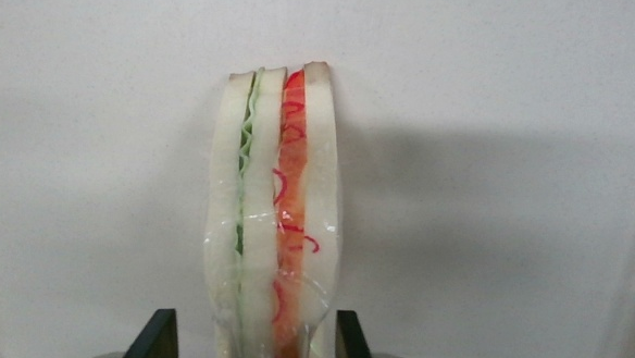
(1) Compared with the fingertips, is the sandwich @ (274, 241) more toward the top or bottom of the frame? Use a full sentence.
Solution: The sandwich @ (274, 241) is closer to the top edge than the fingertips.
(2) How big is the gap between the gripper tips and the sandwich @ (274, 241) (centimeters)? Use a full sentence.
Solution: The sandwich @ (274, 241) is located 3.9cm from the end effector's fingertips.
